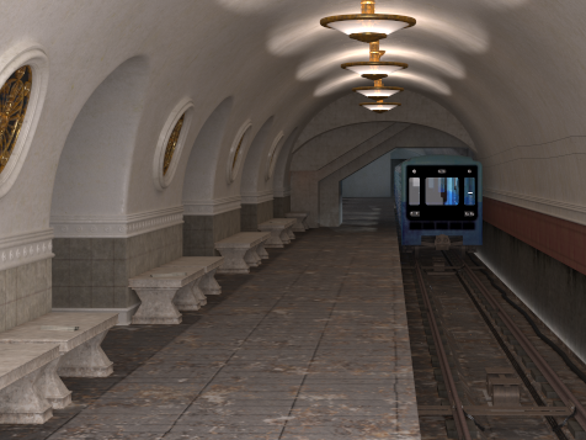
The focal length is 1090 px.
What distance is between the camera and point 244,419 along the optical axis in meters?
7.66

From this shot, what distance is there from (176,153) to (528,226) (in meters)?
8.79

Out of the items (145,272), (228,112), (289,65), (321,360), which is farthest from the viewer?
(289,65)

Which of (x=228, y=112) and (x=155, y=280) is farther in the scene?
(x=228, y=112)

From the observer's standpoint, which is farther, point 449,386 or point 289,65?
point 289,65

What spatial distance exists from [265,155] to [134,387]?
53.0 feet

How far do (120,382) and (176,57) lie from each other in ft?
14.0

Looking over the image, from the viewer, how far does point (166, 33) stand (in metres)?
10.9

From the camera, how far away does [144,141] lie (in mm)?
12573

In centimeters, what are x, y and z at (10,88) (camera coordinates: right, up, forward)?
(-213, 100, 832)

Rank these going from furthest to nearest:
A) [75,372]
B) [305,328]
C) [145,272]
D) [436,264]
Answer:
[436,264] > [145,272] > [305,328] > [75,372]

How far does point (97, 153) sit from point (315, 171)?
66.6 feet

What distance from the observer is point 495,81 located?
18330 millimetres

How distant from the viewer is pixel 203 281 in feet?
50.3

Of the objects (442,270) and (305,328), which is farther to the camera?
(442,270)

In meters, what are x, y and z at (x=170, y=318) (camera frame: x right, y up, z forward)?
(-1.37, -1.10, 12.38)

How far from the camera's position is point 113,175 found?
40.2ft

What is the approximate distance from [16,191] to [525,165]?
13.6 meters

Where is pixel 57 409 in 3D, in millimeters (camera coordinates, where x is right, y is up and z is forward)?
(-1696, -1363, 8047)

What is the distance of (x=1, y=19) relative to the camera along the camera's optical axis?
7114 mm

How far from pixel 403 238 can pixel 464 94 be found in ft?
21.4

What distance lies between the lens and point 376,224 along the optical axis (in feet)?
112

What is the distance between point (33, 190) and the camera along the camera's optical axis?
29.7 ft
